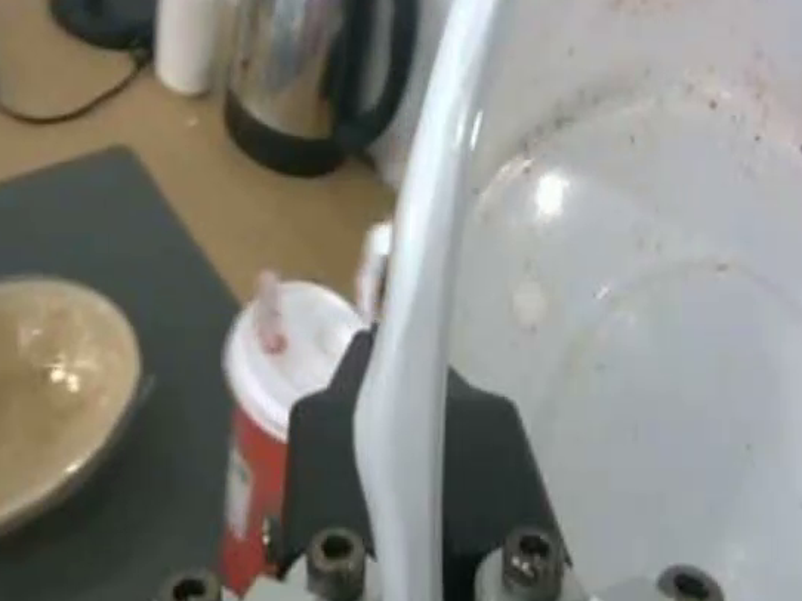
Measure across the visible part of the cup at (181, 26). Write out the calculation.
Physical span ≈ 7.0 cm
Edges: (156, 24), (218, 30)
Apparent span = √((218 − 156)² + (30 − 24)²) = 62 px
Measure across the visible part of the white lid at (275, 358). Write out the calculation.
Physical span ≈ 8.0 cm
Edges: (240, 405), (328, 290)
Apparent span = √((328 − 240)² + (405 − 290)²) = 145 px
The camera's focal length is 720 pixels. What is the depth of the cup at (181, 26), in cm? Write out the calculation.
Depth = focal length × physical span ÷ apparent span = 720 × 7.0 ÷ 62 = 81.3 cm
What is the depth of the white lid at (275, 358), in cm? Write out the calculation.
Depth = focal length × physical span ÷ apparent span = 720 × 8.0 ÷ 145 = 39.7 cm
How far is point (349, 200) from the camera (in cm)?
83.6
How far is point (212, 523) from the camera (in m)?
0.563
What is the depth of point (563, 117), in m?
0.169
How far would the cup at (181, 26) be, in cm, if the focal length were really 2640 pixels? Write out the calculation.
Depth = focal length × physical span ÷ apparent span = 2640 × 7.0 ÷ 62 = 298.1 cm
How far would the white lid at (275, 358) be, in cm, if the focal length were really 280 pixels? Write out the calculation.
Depth = focal length × physical span ÷ apparent span = 280 × 8.0 ÷ 145 = 15.4 cm
